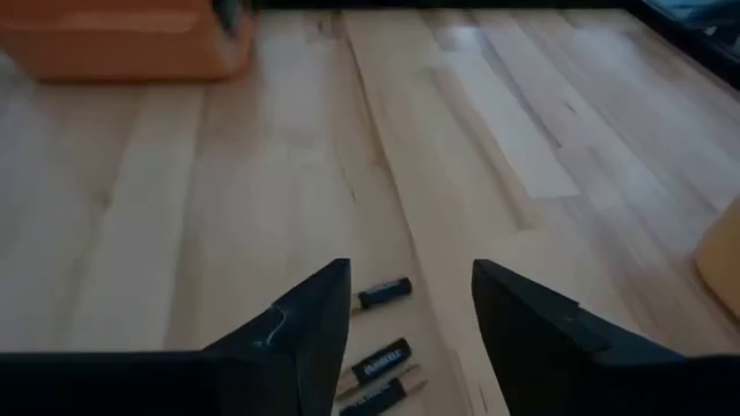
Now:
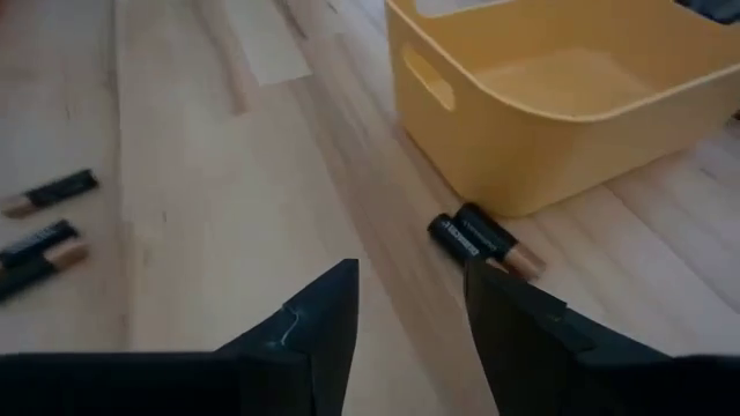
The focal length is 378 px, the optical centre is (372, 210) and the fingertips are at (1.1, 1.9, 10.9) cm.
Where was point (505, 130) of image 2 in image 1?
out of view
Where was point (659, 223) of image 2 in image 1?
out of view
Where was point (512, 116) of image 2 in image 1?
out of view
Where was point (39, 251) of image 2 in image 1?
[388, 371]
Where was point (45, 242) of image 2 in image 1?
[392, 363]
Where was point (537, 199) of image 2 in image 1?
out of view
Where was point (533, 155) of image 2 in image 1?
out of view
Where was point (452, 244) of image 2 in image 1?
out of view
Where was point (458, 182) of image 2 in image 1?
out of view
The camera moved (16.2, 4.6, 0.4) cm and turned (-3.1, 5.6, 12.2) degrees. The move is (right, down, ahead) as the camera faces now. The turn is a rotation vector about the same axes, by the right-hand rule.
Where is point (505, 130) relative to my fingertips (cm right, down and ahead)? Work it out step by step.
In image 1: out of view, so can't triangulate
Depth by eye ≈ 14.4 cm
Right of the camera = (x − centre x) × depth ÷ focal length = (505 − 372) × 14.4 ÷ 378 = 5.1 cm
Down from the camera = (y − centre y) × depth ÷ focal length = (130 − 210) × 14.4 ÷ 378 = -3.0 cm
Offset = (right, down, depth) − fingertips = (5.1, -3.0, 14.4) − (1.1, 1.9, 10.9) = (4.0, -4.9, 3.5) cm
Between the fingers? no
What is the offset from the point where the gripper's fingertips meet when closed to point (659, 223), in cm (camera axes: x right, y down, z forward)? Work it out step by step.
In image 1: out of view, so can't triangulate
Depth by eye ≈ 20.2 cm
Right of the camera ≈ 15.5 cm
Down from the camera ≈ 0.7 cm
Offset = (right, down, depth) − fingertips = (15.5, 0.7, 20.2) − (1.1, 1.9, 10.9) = (14.4, -1.2, 9.3) cm
Between the fingers? no
